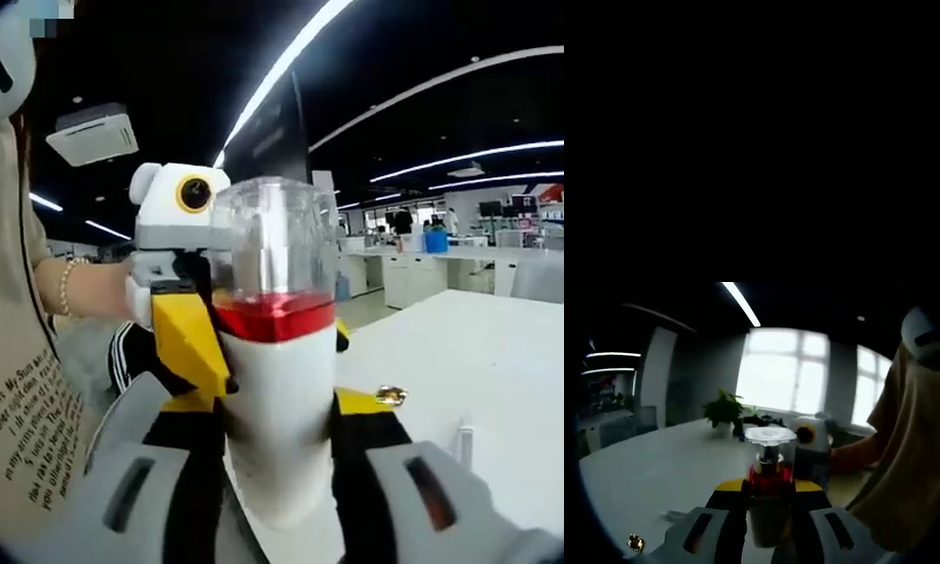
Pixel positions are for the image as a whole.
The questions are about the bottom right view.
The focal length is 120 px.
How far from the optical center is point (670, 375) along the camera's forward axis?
254.2 centimetres

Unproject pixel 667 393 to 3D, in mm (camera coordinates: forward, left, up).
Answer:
(2645, 2718, 923)

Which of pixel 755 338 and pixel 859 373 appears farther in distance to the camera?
pixel 755 338

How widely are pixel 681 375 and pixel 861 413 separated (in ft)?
13.824

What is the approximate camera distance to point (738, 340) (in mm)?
2145

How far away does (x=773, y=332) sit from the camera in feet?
6.539

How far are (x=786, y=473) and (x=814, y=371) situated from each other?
2385 mm

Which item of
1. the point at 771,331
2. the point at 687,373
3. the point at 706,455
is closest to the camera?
the point at 706,455

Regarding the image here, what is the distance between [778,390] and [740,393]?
0.751 meters

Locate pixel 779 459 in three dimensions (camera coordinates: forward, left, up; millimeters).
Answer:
(88, -11, -24)

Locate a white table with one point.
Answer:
[652, 464]

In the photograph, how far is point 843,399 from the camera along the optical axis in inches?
76.79

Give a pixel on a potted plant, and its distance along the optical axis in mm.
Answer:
(721, 412), 943 mm

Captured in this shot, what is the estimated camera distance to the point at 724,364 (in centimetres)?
229.8

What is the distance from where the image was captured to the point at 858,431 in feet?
6.507

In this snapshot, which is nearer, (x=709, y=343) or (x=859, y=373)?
(x=859, y=373)

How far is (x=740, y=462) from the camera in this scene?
2.177 feet

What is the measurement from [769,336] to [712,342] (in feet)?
4.311

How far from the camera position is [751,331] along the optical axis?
2.062m
